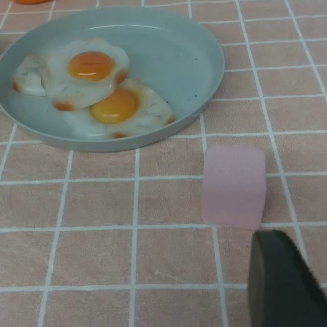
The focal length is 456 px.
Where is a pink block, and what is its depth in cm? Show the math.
Position in the image: (234, 186)
Endpoints: (231, 226), (237, 146)
Size in the image = sqrt((237 - 231)**2 + (226 - 146)**2) = 80 px
Real size ~ 4.8 cm
Depth = focal length * real size / size in the image = 456 * 4.8 / 80 = 27.4 cm
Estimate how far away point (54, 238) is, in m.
0.277
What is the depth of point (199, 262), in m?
0.257
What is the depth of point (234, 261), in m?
0.256
